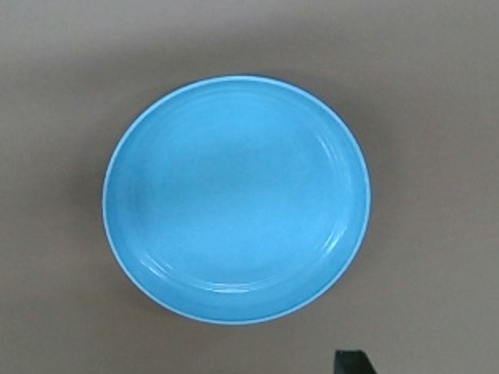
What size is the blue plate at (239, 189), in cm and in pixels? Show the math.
Real size ~ 19.6 cm
Opposite edges: (103, 200), (369, 200)
Size in the image = 369 - 103 = 266 px
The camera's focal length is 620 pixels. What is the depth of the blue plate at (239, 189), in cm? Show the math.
Depth = focal length * real size / size in the image = 620 * 19.6 / 266 = 45.7 cm
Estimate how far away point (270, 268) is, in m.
0.486
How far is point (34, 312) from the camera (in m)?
0.497
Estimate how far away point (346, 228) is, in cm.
46.9
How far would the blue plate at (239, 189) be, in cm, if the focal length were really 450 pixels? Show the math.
Depth = focal length * real size / size in the image = 450 * 19.6 / 266 = 33.2 cm
